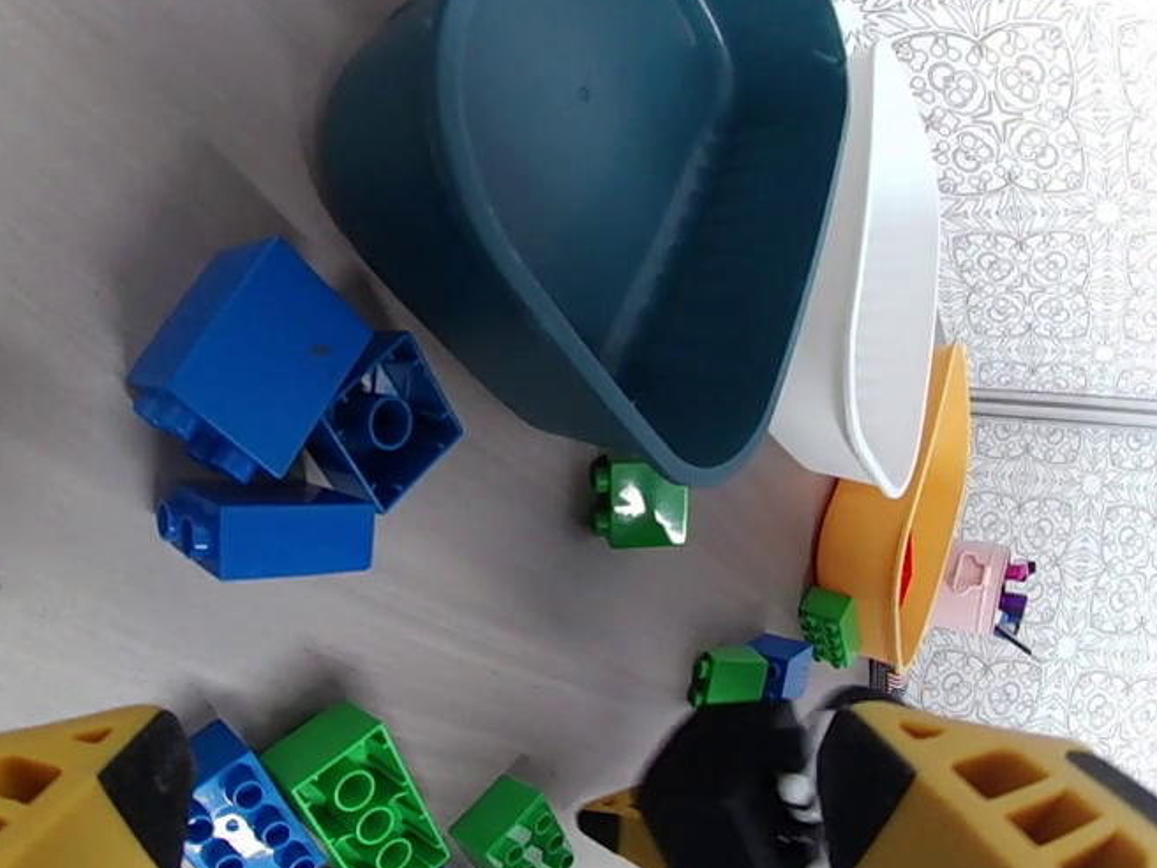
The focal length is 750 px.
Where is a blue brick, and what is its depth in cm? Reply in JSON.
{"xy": [240, 374], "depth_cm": 14.2}
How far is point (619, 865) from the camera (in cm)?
32.0
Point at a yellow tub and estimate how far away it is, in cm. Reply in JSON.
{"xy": [866, 526], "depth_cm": 41.5}
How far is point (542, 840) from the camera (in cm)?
23.8
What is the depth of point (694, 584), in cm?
33.6
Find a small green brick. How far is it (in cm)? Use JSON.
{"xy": [510, 837], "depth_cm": 22.9}
